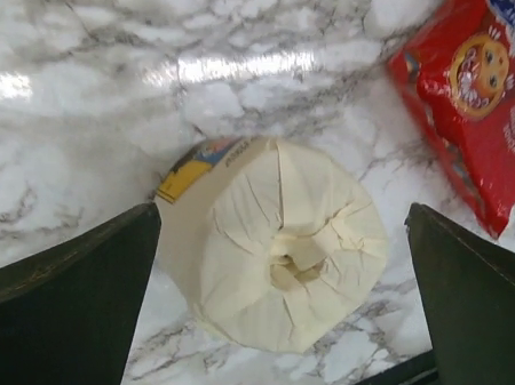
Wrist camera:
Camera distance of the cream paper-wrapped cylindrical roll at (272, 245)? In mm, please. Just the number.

245

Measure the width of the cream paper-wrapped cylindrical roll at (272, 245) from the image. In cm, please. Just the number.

10.4

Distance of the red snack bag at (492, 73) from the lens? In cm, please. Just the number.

36.2

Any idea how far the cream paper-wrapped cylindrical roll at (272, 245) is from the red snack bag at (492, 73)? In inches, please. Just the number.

9.4

